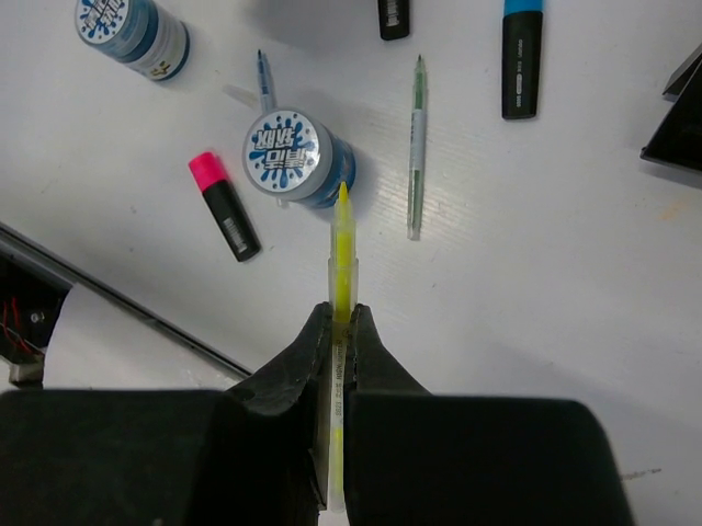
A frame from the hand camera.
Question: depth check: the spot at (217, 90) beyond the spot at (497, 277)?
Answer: yes

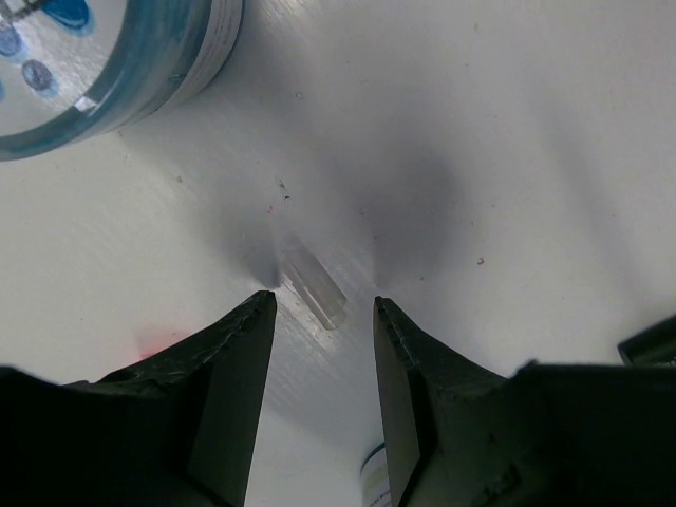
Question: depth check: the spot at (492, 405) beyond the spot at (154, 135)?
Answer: no

